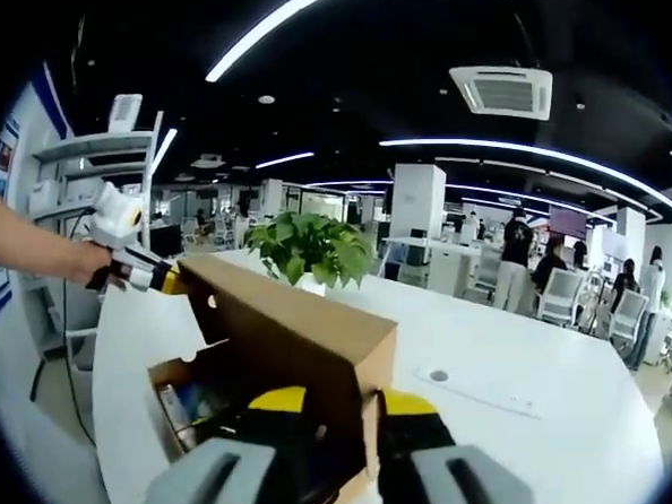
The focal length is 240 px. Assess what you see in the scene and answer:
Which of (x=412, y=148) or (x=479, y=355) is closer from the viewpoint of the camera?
(x=479, y=355)

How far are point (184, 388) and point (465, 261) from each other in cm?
330.2

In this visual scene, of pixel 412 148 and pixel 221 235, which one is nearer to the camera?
pixel 412 148

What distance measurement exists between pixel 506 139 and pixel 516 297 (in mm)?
2544

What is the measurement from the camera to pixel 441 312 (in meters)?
0.754

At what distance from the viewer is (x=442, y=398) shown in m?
0.338

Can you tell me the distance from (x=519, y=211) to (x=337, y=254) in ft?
8.415

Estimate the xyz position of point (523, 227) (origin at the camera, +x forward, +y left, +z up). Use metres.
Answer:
(1.989, -2.009, 0.326)

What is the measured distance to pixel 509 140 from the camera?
2756mm

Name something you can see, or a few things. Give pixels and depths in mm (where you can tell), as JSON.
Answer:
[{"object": "table", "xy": [513, 417], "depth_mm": 252}, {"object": "lid", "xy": [296, 327]}, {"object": "plant", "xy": [310, 249], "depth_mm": 638}, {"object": "open box", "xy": [184, 399], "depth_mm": 249}]

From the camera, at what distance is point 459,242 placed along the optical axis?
4.765 m

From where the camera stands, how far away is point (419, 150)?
474.1 cm

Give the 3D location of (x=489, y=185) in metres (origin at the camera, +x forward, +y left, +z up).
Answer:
(5.303, -4.082, 1.901)

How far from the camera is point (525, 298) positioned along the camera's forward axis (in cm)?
200.4

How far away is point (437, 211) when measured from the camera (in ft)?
17.897

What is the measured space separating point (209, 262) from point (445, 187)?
6939mm

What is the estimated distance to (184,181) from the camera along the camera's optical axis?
18.145 feet

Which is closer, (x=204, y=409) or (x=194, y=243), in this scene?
(x=204, y=409)
